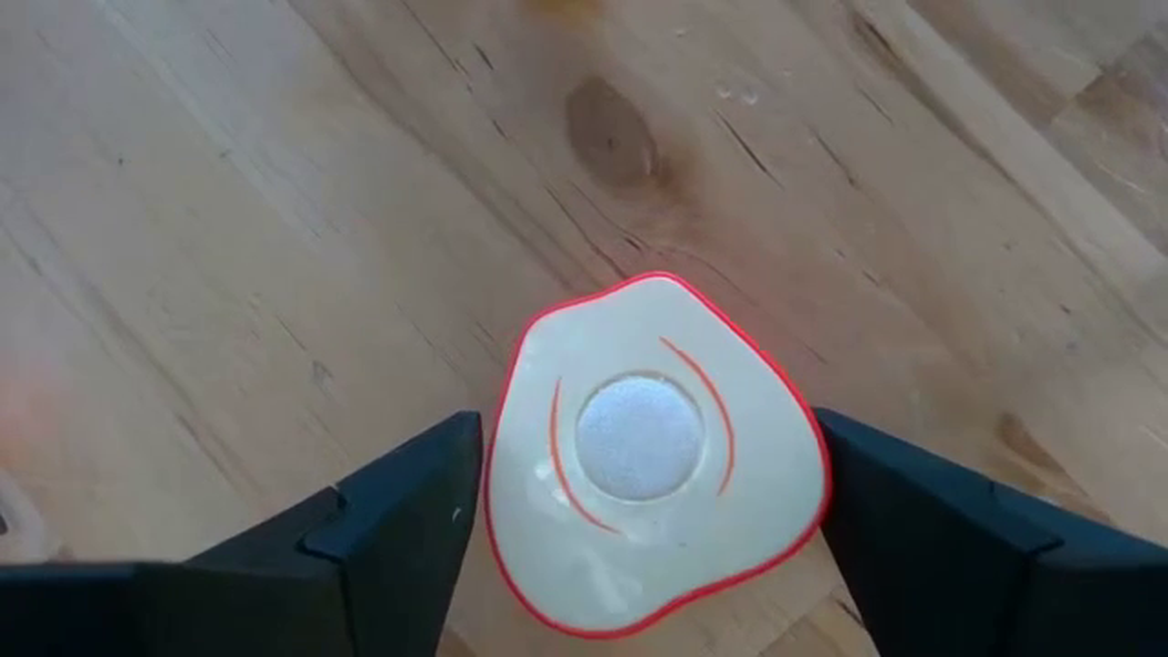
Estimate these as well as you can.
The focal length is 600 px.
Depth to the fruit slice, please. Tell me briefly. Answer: Somewhere near 93 mm.
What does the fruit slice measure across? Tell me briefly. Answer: About 53 mm, judging by the image.
